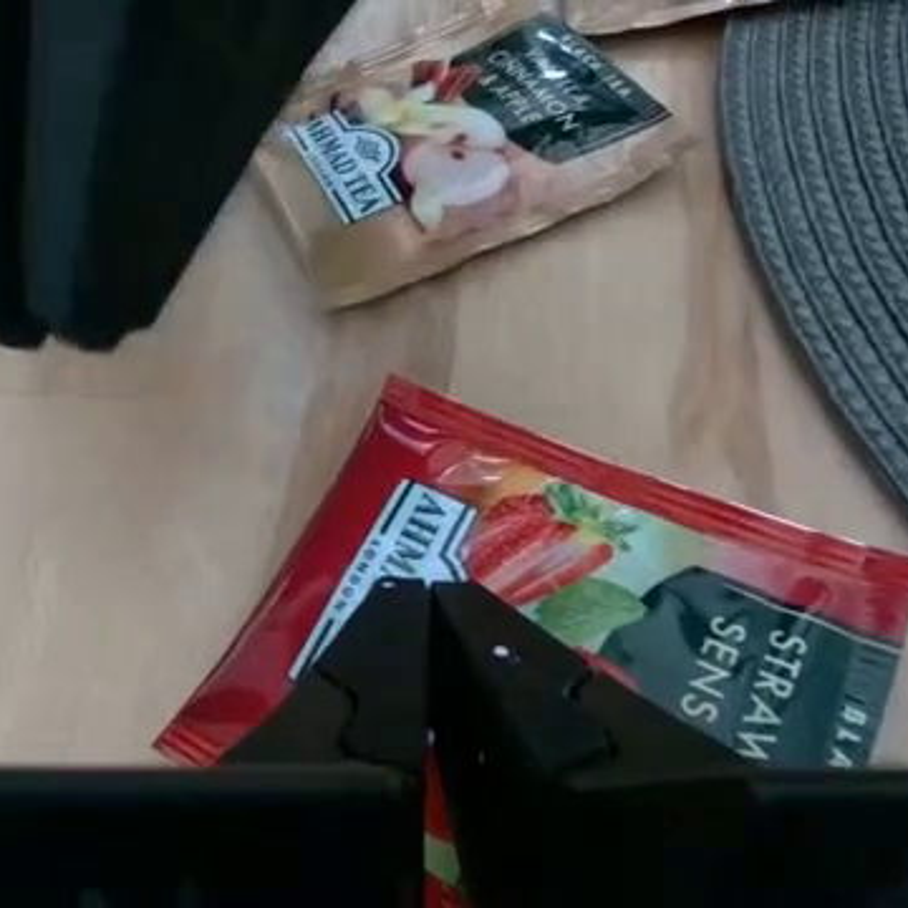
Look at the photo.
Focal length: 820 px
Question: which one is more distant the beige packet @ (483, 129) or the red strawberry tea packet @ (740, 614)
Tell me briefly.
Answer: The beige packet, I'd say.

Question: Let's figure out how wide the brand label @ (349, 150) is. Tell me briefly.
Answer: Approximately 1.5 cm.

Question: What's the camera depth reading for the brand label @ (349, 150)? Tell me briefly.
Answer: 15.1 cm, roughly.

